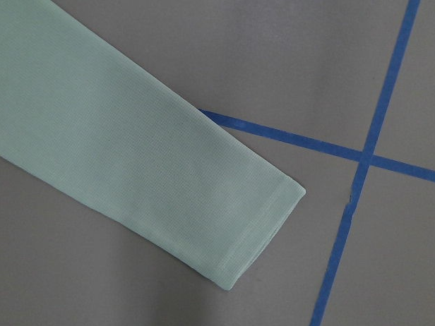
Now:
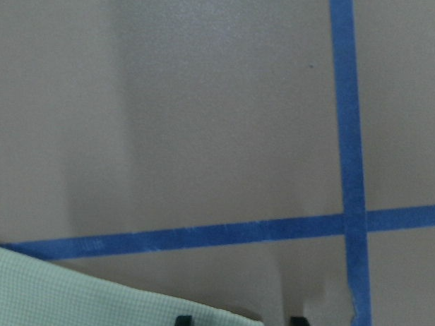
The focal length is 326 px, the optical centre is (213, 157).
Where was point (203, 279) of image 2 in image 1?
[284, 159]
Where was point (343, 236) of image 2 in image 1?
[358, 162]
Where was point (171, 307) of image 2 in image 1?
[266, 165]
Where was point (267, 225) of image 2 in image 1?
[324, 144]
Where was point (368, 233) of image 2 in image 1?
[370, 165]
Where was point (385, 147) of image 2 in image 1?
[393, 127]
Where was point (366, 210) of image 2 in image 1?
[373, 154]
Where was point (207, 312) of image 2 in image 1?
[282, 173]
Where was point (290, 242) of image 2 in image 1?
[332, 156]
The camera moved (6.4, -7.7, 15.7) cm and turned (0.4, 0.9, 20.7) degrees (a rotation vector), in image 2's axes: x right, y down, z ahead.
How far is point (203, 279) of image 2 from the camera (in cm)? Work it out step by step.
In image 1: (284, 159)
Lens distortion: small
With the camera's turn undone = (284, 159) rotated by (-0.4, -0.9, -20.7) degrees = (275, 137)
Parallax in y = 137 − 279 = -142 px
Pixels from centre = 137 − 157 = -20 px
Depth = (focal length × move down − pixels from centre × move ahead) / parallax = (326 × (-7.7) − (-20) × 15.7) / (-142) = (-2510.2 − (-314)) / (-142) = -2196.2 / (-142) = 15.5 cm
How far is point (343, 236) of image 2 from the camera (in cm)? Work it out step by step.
In image 1: (358, 162)
Lens distortion: small
With the camera's turn undone = (358, 162) rotated by (-0.4, -0.9, -20.7) degrees = (345, 114)
Parallax in y = 114 − 236 = -122 px
Pixels from centre = 114 − 157 = -43 px
Depth = (focal length × move down − pixels from centre × move ahead) / parallax = (326 × (-7.7) − (-43) × 15.7) / (-122) = (-2510.2 − (-675.1)) / (-122) = -1835.1 / (-122) = 15.0 cm
